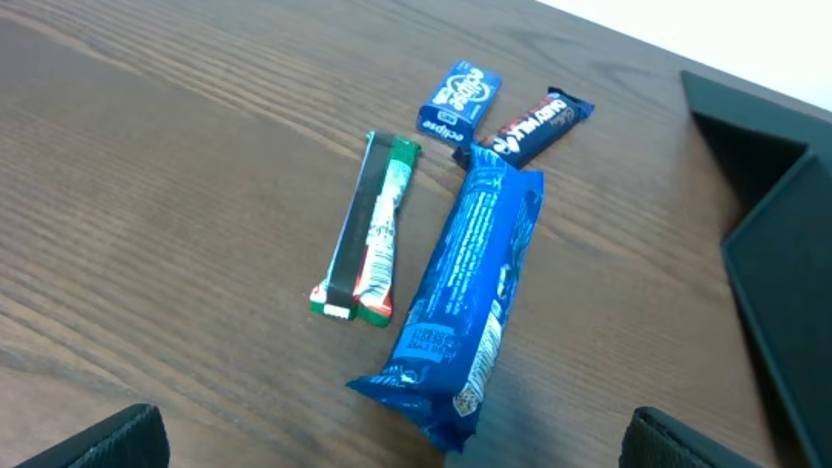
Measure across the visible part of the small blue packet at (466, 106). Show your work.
True size ≈ 3.6 cm
Endpoints: (437, 91), (483, 115)
Size in the image = √((483 - 437)² + (115 - 91)²) = 52 px
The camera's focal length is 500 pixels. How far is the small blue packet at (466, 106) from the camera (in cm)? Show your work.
Depth = focal length × true size / size in the image = 500 × 3.6 / 52 = 34.6 cm
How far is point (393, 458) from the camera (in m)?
0.209
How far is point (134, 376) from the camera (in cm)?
20.7
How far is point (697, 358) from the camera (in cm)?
27.6
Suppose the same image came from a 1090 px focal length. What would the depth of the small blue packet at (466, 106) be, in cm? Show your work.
Depth = focal length × true size / size in the image = 1090 × 3.6 / 52 = 75.5 cm
